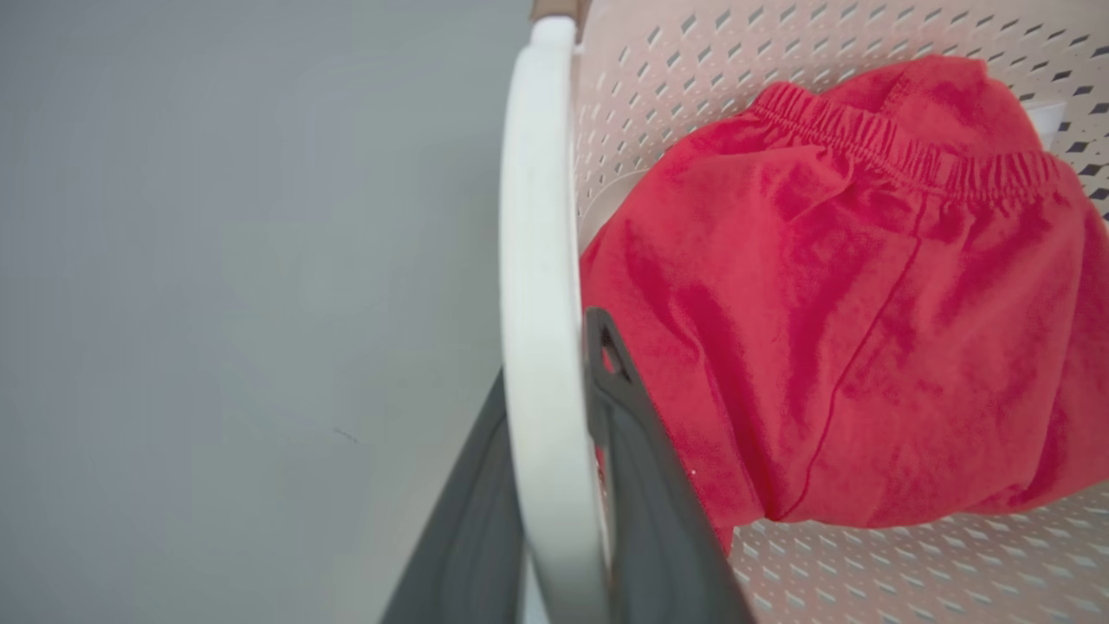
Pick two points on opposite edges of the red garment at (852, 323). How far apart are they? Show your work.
Actual size ≈ 15.7 cm
Opposite edges: (823, 95), (879, 526)
Size in the image = √((879 − 823)² + (526 − 95)²) = 435 px
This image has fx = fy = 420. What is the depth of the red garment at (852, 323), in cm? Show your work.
Depth = focal length × actual size / size in the image = 420 × 15.7 / 435 = 15.2 cm
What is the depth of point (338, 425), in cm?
19.6
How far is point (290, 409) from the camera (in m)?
0.20
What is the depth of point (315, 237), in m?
0.20
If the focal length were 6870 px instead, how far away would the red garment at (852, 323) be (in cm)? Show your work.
Depth = focal length × actual size / size in the image = 6870 × 15.7 / 435 = 248.0 cm
